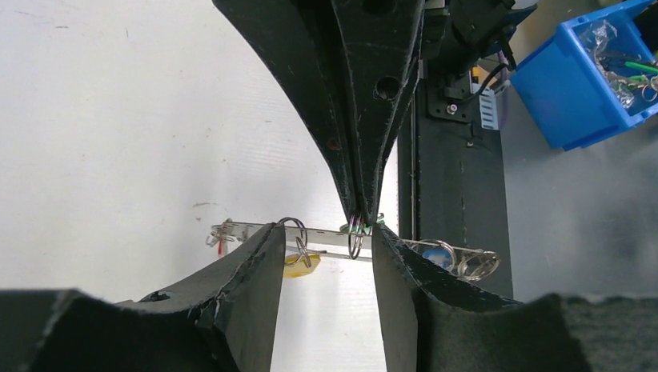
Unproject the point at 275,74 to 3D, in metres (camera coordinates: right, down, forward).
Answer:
(-0.017, -0.036, 0.113)

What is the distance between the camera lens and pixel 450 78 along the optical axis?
49.1cm

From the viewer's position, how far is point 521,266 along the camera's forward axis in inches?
17.73

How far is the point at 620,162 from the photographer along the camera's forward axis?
0.542 meters

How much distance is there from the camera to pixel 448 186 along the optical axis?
0.457 meters

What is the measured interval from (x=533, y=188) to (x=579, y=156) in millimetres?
112

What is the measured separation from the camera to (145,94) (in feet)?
1.318

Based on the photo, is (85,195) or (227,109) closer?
(85,195)

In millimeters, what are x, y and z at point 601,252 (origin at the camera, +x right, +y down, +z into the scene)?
(389, 95, 486)

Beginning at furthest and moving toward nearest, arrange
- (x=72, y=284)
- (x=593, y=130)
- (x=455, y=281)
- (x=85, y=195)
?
(x=593, y=130), (x=85, y=195), (x=72, y=284), (x=455, y=281)

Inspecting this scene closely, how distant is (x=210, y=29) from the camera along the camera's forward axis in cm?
44.3

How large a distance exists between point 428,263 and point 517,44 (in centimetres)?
59.2

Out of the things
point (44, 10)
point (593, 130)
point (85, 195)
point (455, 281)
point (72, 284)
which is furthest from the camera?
point (593, 130)

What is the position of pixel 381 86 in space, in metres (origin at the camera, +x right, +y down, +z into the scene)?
(0.016, -0.031, 0.109)

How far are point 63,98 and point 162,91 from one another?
101mm

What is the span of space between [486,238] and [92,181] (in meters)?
0.468

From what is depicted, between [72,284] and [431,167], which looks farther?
[431,167]

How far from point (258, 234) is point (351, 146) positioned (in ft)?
0.157

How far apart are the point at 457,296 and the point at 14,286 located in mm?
417

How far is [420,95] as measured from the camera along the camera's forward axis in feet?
1.590

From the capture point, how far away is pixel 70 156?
1.201 ft

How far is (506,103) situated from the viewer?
1.701 feet

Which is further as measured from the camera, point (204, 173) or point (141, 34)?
point (141, 34)
